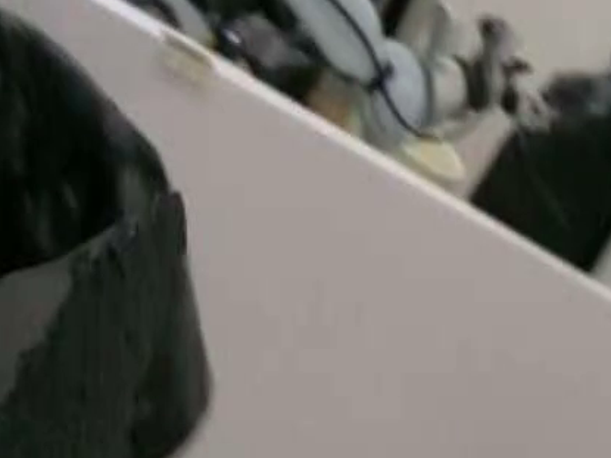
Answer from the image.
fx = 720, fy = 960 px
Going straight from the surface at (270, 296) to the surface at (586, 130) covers 0.778 m.
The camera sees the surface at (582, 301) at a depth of 0.882 m.
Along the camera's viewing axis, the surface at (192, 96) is 0.648 m out.
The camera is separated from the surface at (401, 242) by 0.770 m.
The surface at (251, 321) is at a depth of 0.759 m.
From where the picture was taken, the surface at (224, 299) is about 0.741 m away.
